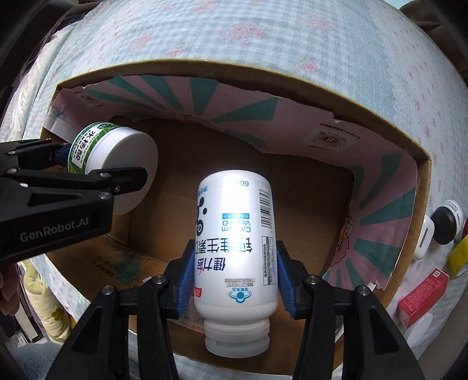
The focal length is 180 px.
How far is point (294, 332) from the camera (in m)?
0.113
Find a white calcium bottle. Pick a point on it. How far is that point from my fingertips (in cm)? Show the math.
Where the fingertips would meet: at (235, 249), depth ≈ 12.9 cm
White calcium bottle: at (235, 248), depth ≈ 8.4 cm
Forward = object depth - fingertip depth = 8.4 - 12.9 = -4.5 cm
Right of the fingertips ≈ 0.0 cm
Down from the fingertips ≈ -1.3 cm
Distance = sqrt(forward^2 + right^2 + down^2) = sqrt((-4.5)^2 + 0.0^2 + (-1.3)^2) = 4.7 cm
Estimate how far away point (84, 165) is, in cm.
9.1
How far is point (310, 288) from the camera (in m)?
0.069
